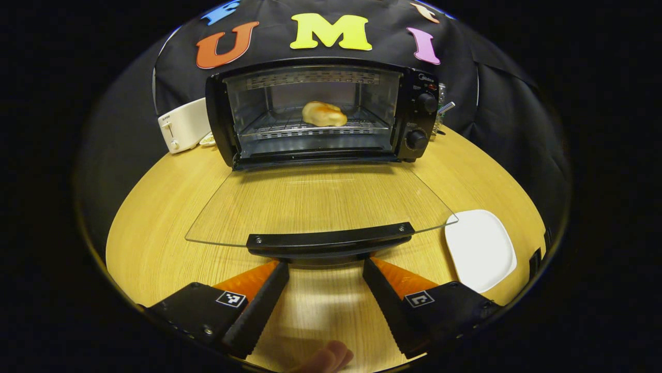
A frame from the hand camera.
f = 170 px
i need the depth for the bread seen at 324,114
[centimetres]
21.0
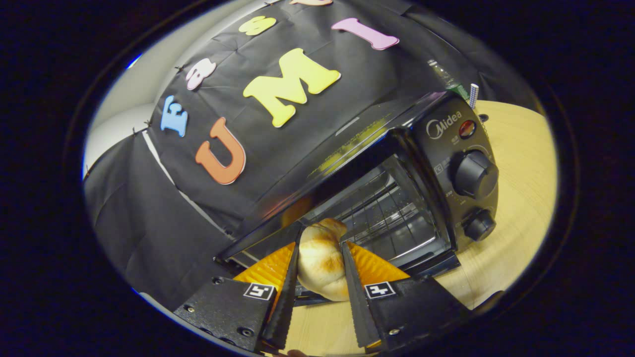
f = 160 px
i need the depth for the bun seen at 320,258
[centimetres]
11.2
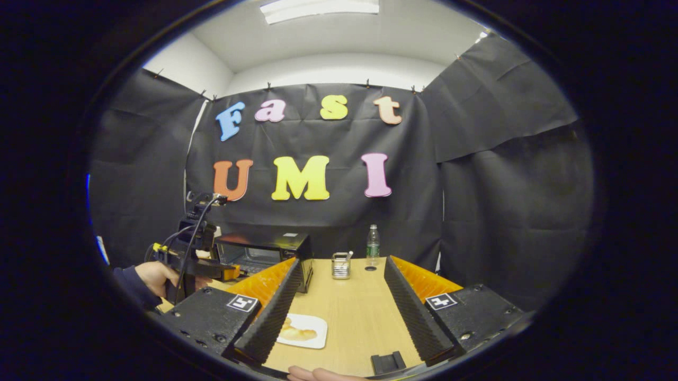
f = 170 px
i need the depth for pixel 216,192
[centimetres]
95.2
